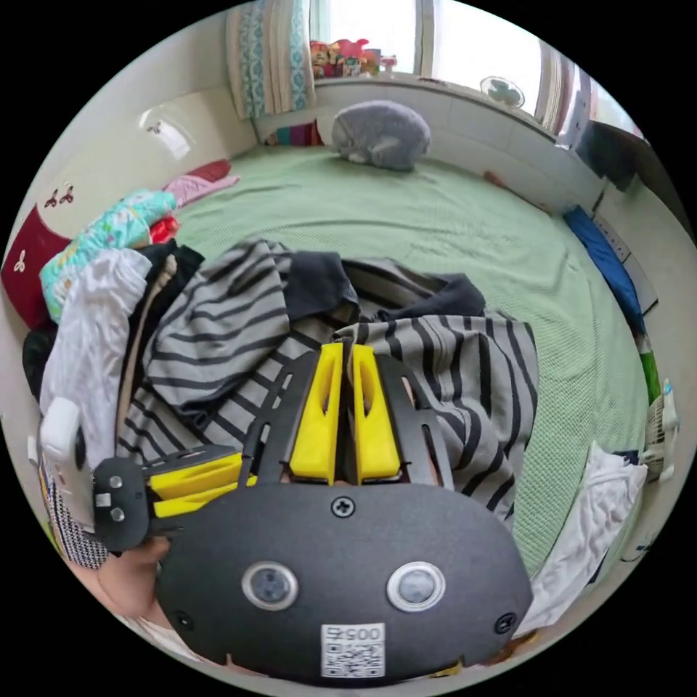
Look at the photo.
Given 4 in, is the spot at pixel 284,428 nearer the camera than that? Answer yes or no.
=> yes
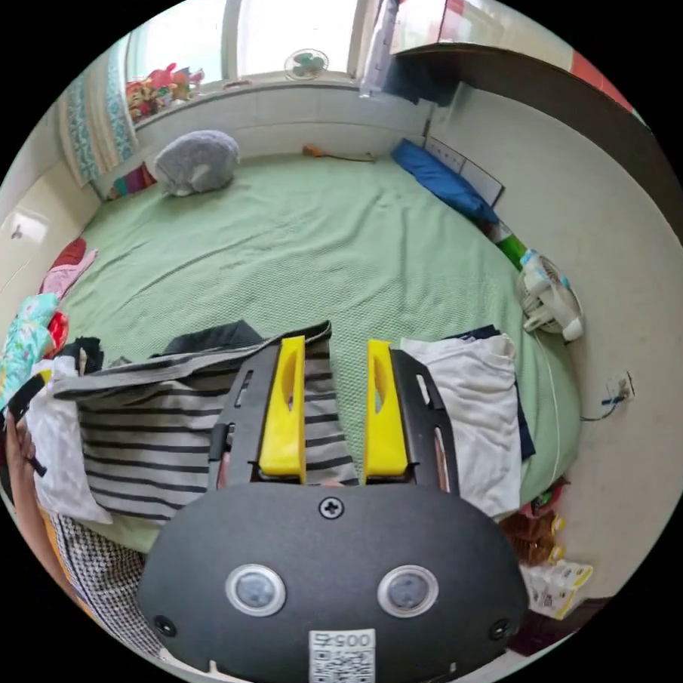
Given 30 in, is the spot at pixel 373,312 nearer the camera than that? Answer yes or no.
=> yes
